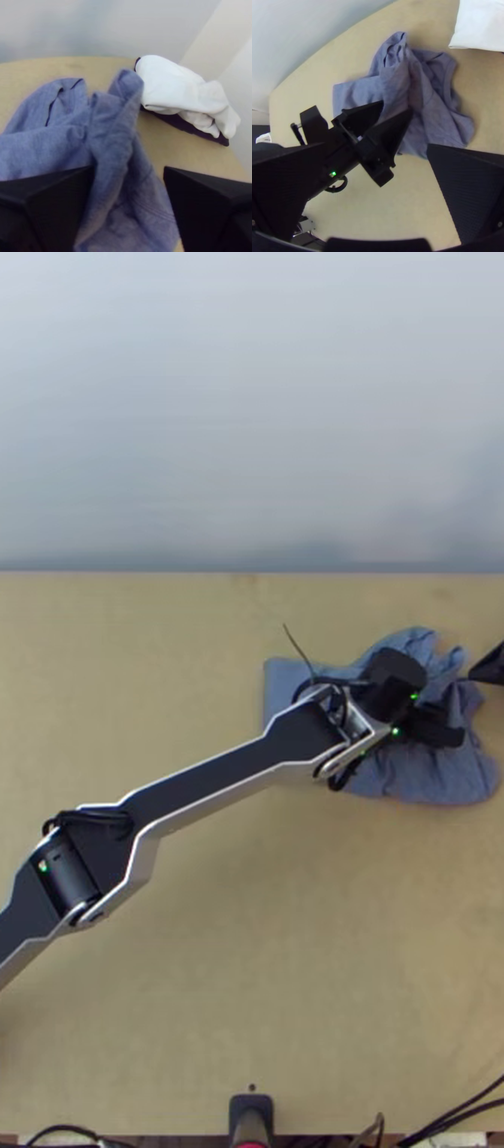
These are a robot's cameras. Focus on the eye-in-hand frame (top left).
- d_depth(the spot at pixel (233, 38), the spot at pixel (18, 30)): 19.2 in
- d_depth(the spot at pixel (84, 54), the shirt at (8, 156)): 11.6 in
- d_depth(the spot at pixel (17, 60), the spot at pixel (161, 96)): 2.3 in
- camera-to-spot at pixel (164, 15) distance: 17.3 in
